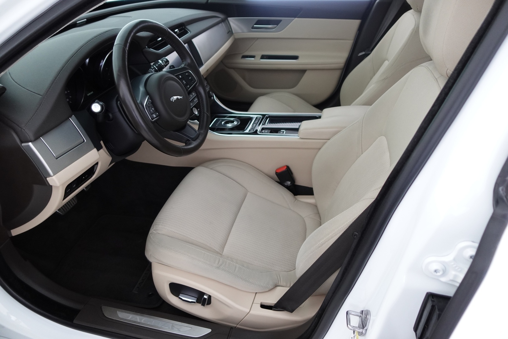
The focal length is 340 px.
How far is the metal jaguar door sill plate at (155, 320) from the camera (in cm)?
91.8
